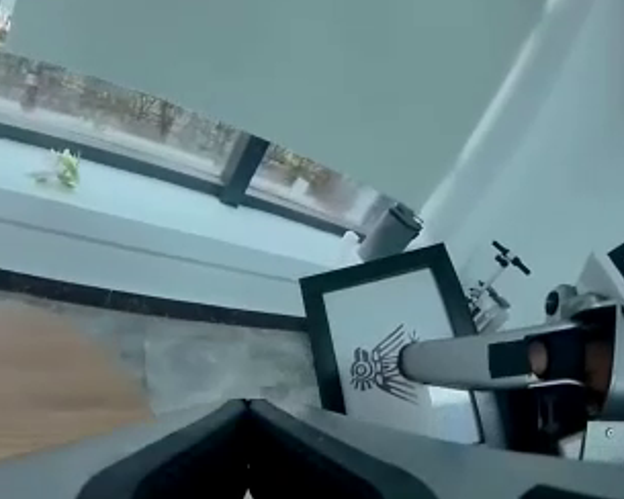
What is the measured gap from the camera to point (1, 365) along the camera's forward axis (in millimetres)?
266

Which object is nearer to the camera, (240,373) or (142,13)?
(142,13)

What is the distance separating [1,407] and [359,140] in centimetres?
131.4

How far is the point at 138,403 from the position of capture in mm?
361

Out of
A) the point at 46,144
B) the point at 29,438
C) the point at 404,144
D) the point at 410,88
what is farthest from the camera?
the point at 404,144

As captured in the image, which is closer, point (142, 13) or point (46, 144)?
point (142, 13)

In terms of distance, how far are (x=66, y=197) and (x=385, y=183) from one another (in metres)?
1.278

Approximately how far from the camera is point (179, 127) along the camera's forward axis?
3.413 feet

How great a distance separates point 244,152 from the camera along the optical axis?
110.0cm

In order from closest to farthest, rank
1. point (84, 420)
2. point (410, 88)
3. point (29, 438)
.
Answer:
point (29, 438), point (84, 420), point (410, 88)

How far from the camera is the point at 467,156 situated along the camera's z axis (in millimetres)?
1557

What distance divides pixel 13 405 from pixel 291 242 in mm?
1084

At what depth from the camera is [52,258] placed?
746mm

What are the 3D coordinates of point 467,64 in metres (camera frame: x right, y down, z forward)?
(0.704, -0.788, 1.214)

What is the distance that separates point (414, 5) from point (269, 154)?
2.640 ft

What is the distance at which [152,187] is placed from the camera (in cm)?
100.6

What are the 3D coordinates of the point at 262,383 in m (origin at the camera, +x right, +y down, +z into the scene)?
(-0.174, 0.517, 1.120)

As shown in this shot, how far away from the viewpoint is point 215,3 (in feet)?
2.360

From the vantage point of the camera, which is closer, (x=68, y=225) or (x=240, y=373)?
(x=68, y=225)

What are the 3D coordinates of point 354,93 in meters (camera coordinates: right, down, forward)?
(0.174, -0.574, 1.091)

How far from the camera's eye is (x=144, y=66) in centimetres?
73.4

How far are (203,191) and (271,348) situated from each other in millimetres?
729

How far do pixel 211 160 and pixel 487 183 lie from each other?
133.7 centimetres
